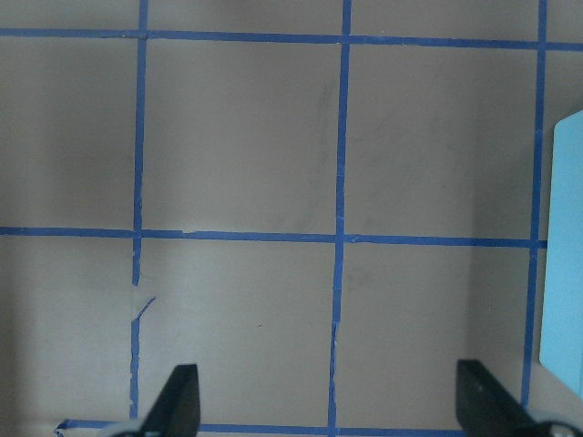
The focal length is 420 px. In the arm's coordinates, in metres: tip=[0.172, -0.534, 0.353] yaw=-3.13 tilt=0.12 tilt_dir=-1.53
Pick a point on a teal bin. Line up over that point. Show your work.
Teal bin: pixel (568, 247)
Where the gripper would land: (305, 272)
Gap right in the image ≈ 0.295 m
Gap up in the image ≈ 0.028 m
Image right, in the arm's axes = (cos(yaw), sin(yaw)) = (cos(-3.13), sin(-3.13)) = (-1.000, -0.012)
Image up, in the arm's axes = (-sin(yaw), cos(yaw)) = (0.012, -1.000)
Move = gap right * image right + gap up * image up = 0.295 * (-1.000, -0.012) + 0.028 * (0.012, -1.000) = (-0.295, -0.032) m
Target = tip + move = (0.172, -0.534) + (-0.295, -0.032) = (-0.123, -0.566) m
Length of the move = sqrt((-0.295)^2 + (-0.032)^2) = 0.297 m
Lined up already (within 0.02 m)? 0.297 >= 0.02, so no
